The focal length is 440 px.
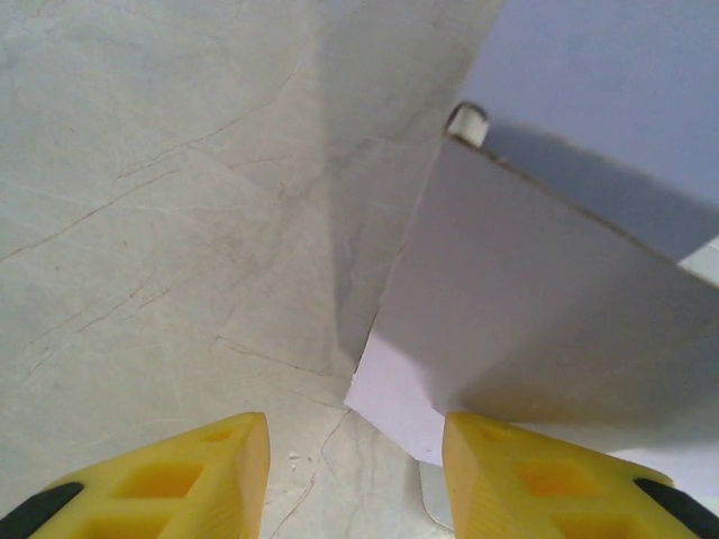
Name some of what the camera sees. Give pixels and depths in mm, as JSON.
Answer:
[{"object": "paper box", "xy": [539, 303], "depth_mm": 61}]

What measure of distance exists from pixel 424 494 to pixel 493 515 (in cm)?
10.7

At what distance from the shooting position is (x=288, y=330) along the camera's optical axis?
16.1 cm

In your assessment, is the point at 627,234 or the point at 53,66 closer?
the point at 627,234

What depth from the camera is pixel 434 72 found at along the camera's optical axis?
0.236m

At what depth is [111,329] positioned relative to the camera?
0.460ft

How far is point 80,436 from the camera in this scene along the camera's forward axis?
12.8 cm

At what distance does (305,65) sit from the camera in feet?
0.670

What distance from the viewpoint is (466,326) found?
0.245 feet

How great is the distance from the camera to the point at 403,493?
15.8cm

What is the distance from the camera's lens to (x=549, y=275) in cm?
5.6

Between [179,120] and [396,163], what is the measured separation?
9.5 centimetres

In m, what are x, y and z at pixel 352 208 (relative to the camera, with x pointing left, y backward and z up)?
(0.000, -0.189, 0.027)

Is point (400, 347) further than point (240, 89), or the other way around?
point (240, 89)

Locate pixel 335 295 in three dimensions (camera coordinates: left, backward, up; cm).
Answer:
(0.7, -17.3, -1.0)

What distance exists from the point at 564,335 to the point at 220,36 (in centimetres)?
19.2

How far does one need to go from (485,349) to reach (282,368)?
0.311 feet

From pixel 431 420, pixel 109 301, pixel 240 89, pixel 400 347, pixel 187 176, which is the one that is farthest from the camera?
pixel 240 89
